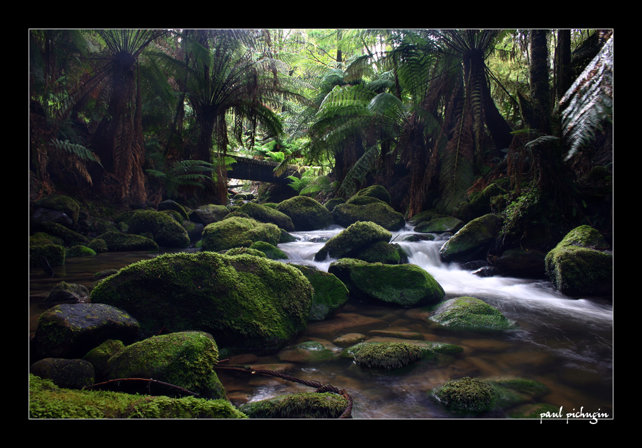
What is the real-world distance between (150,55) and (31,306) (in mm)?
8080

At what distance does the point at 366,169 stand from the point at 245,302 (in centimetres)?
808

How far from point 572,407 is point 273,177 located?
1444cm

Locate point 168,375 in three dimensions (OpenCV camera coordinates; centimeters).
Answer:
(-85, 84, 203)

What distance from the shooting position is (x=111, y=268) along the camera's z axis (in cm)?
537

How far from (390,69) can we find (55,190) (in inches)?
370

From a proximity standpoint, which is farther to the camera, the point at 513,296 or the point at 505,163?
the point at 505,163

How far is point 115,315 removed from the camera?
2.61 meters

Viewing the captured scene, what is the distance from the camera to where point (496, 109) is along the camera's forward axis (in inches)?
354

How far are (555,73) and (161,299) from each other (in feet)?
21.6

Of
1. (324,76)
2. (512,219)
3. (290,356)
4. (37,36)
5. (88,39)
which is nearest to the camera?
(290,356)

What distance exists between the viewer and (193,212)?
9984mm

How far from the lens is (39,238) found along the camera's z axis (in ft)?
20.8

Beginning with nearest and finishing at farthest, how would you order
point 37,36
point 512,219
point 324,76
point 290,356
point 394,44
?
point 290,356 → point 37,36 → point 512,219 → point 394,44 → point 324,76

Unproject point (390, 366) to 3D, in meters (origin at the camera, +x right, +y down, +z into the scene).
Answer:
(0.50, 1.02, 2.63)

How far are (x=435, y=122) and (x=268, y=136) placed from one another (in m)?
10.1

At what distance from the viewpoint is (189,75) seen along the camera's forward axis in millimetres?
11188

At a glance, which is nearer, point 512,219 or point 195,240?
point 512,219

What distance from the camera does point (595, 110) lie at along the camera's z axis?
80.2 inches

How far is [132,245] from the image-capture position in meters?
7.32

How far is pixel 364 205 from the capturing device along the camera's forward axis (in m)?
10.0

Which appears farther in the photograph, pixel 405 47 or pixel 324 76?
pixel 324 76

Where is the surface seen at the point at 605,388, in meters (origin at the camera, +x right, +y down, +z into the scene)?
(1.87, 1.08, 2.40)
